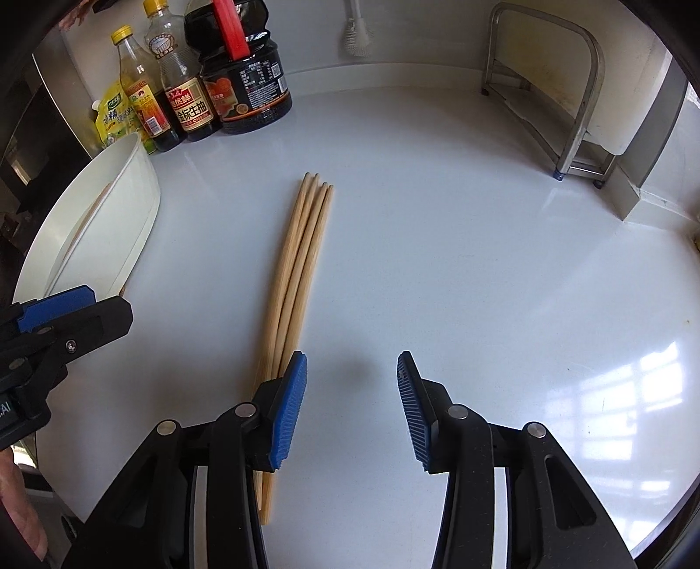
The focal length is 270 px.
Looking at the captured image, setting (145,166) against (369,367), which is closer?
(369,367)

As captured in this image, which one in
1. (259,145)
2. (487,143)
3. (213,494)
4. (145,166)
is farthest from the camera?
(259,145)

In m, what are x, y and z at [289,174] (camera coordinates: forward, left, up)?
(0.220, 0.056, 0.111)

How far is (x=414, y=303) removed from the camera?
0.15 m

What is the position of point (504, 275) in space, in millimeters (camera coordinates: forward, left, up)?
(156, -100, 15)

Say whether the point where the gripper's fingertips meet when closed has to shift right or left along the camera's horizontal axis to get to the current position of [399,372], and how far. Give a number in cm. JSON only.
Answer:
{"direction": "right", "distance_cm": 2.0}

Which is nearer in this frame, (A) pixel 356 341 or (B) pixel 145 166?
(A) pixel 356 341

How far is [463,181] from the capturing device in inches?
7.72

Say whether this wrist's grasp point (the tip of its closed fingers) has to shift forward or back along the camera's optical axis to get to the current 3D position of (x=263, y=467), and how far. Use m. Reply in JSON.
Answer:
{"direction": "back", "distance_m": 0.064}

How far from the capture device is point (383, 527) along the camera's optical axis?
10.2 cm

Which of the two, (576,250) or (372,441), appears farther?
(576,250)

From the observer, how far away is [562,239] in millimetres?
164

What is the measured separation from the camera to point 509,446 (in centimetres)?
6.5

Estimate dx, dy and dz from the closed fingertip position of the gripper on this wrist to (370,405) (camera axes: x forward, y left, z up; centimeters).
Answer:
(0.4, -0.9, -1.9)

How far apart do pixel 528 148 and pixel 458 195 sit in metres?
0.14

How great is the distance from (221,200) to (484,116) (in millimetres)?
317

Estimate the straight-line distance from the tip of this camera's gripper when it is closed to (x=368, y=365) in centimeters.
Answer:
1.5

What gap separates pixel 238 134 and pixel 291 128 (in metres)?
0.08

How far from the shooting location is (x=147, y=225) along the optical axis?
19.6 cm

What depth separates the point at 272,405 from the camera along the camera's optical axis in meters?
0.08

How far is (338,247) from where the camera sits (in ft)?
0.58

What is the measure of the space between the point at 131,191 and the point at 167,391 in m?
0.17

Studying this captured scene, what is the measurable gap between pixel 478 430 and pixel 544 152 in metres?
0.31

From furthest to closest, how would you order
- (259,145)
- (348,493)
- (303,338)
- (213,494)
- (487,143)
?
(259,145) → (487,143) → (303,338) → (348,493) → (213,494)

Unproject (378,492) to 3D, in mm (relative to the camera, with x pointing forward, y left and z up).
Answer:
(112, -14, -99)

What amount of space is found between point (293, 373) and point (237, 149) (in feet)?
0.91

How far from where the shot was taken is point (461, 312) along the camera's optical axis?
149mm
